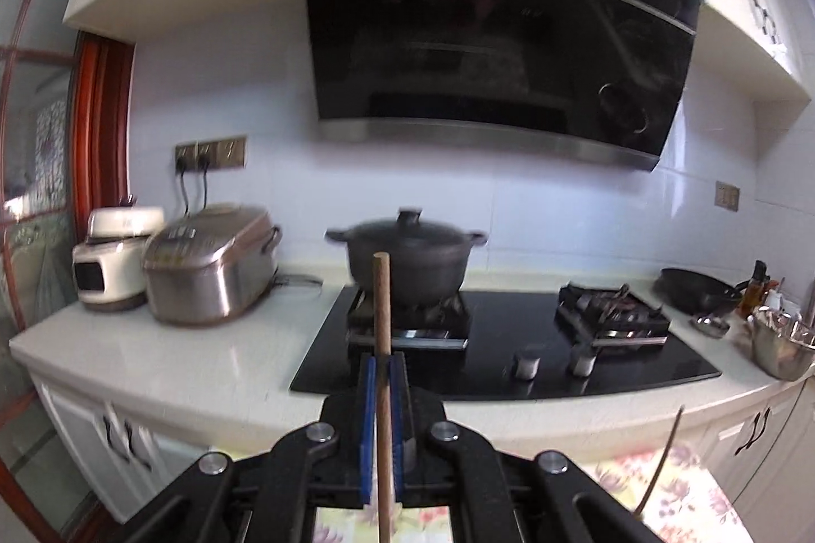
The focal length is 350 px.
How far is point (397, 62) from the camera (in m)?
0.621
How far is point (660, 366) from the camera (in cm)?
48.0
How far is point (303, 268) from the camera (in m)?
0.956
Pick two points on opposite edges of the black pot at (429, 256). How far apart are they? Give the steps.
Physical size ≈ 25.4 cm
Edges: (332, 229), (464, 275)
Size in pixels = √((464 − 332)² + (275 − 229)²) = 140 px
